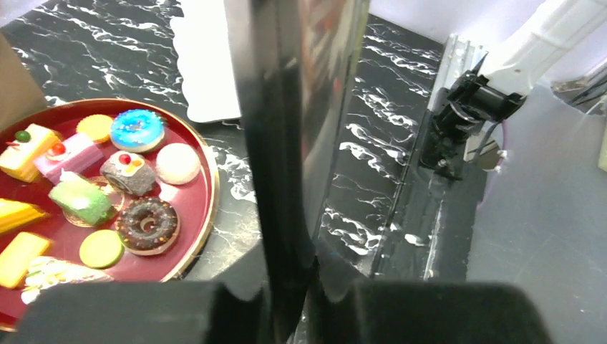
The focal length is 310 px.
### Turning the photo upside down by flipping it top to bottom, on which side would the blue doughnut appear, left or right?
left

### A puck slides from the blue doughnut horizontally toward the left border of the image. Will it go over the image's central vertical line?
no

